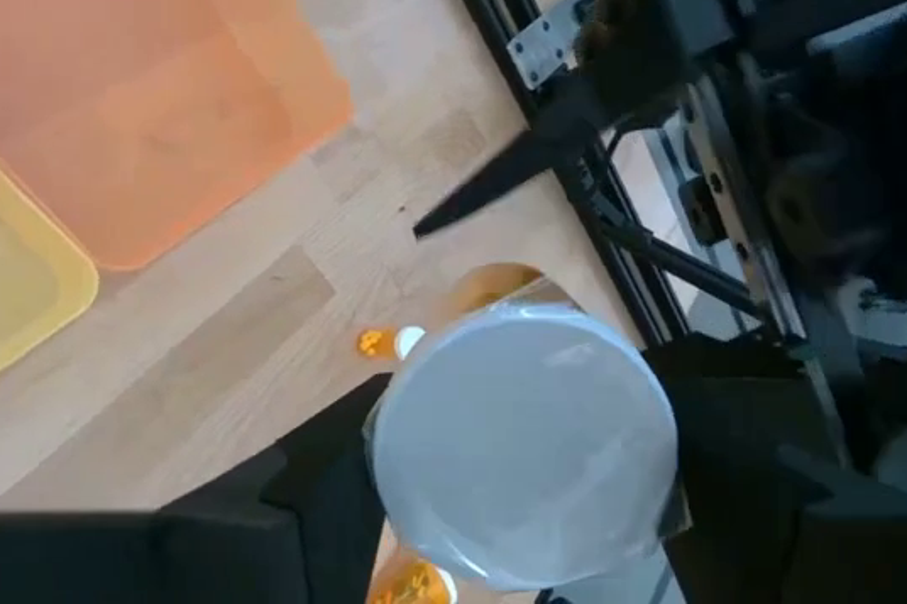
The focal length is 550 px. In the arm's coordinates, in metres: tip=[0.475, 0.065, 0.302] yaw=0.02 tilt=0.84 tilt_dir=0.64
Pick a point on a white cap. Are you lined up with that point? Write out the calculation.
White cap: pixel (520, 444)
Where the gripper would land if it went straight down: (148, 373)
Error right in the image ≈ -0.020 m (as if seen from straight overhead; perspective puts the point's pixel right of the landing spot)
Error up in the image ≈ -0.005 m
Image right, in the arm's axes = (cos(yaw), sin(yaw)) = (cos(0.02), sin(0.02)) = (1.000, 0.020)
Image up, in the arm's axes = (-sin(yaw), cos(yaw)) = (-0.020, 1.000)
Move = error right · image right + error up · image up = -0.020 · (1.000, 0.020) + (-0.005) · (-0.020, 1.000) = (-0.020, -0.005) m
New position = tip + move = (0.475, 0.065) + (-0.020, -0.005) = (0.455, 0.060) m
Distance to move = √((-0.020)² + (-0.005)²) = 0.021 m
Lined up (within 0.02 m)? 0.021 ≥ 0.02, so no
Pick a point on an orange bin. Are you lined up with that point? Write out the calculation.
Orange bin: pixel (171, 112)
Where the gripper would land if it went straight down: (148, 373)
Error right in the image ≈ 0.003 m
Error up in the image ≈ 0.164 m
Image right, in the arm's axes = (cos(yaw), sin(yaw)) = (cos(0.02), sin(0.02)) = (1.000, 0.020)
Image up, in the arm's axes = (-sin(yaw), cos(yaw)) = (-0.020, 1.000)
Move = error right · image right + error up · image up = 0.003 · (1.000, 0.020) + 0.164 · (-0.020, 1.000) = (0.000, 0.164) m
New position = tip + move = (0.475, 0.065) + (0.000, 0.164) = (0.475, 0.229) m
Distance to move = √(0.000² + 0.164²) = 0.164 m
Lined up (within 0.02 m)? 0.164 ≥ 0.02, so no
